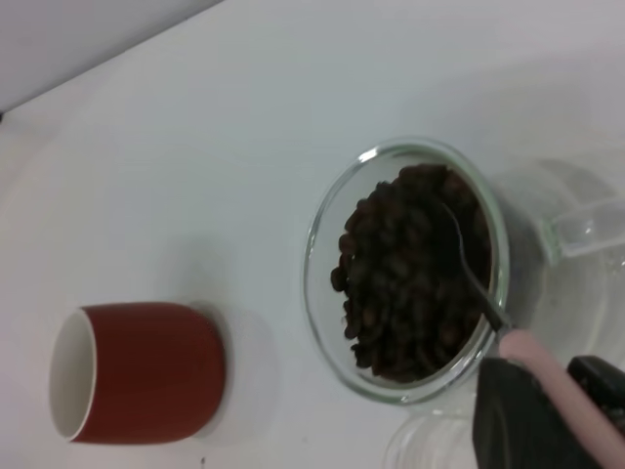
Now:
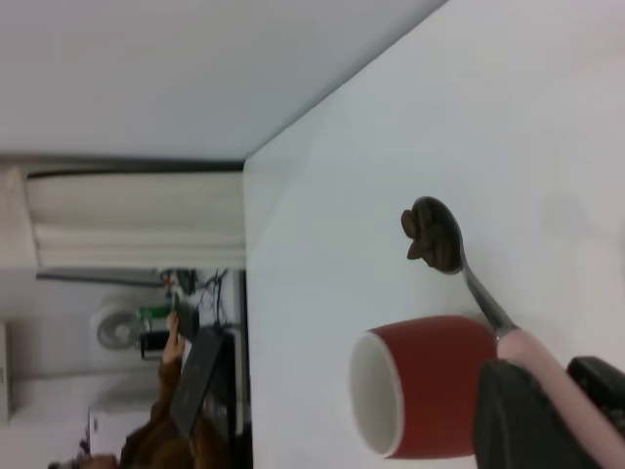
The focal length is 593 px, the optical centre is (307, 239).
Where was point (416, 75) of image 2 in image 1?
[188, 64]
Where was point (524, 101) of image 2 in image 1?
[273, 113]
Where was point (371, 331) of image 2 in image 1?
[83, 309]
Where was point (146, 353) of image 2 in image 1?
out of view
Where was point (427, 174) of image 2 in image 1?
[181, 163]
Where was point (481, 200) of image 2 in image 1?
[223, 198]
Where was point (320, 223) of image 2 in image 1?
[69, 194]
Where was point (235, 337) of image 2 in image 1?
out of view
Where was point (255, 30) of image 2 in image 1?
out of view
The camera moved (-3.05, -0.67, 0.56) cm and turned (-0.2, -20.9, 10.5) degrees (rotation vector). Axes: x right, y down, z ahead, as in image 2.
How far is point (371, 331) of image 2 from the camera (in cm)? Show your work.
In image 1: (83, 309)
Lens distortion: small
With the camera's turn undone = (83, 309) rotated by (0.2, 20.9, -10.5) degrees = (323, 321)
Disparity in x = 323 - 371 = -48 px
Pixels from centre = 323 - 307 = 16 px
Depth = (focal length * move right - pixels from centre * move ahead) / disparity = (593 * (-3.05) - 16 * 0.56) / (-48) = (-1808.65 - 8.96) / (-48) = -1817.61 / (-48) = 37.9 cm
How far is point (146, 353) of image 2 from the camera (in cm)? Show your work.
In image 1: out of view, so can't triangulate
Depth by eye: about 288.4 cm
